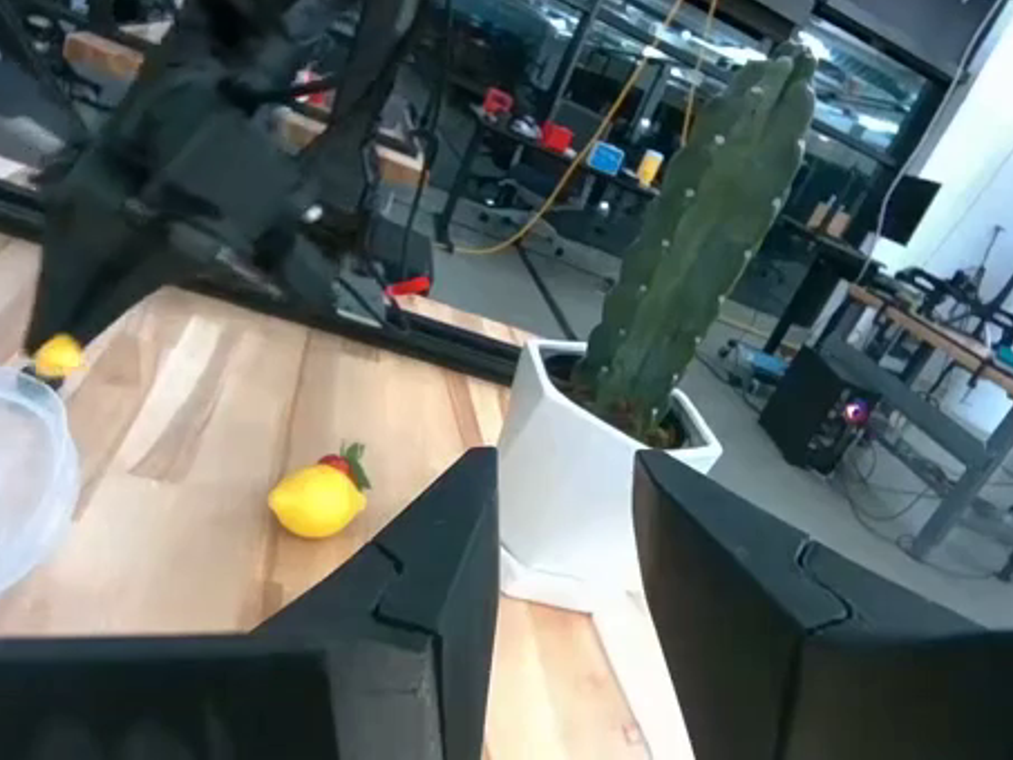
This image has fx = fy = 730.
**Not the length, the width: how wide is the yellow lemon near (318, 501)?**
45 mm

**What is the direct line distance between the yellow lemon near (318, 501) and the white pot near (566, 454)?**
149 mm

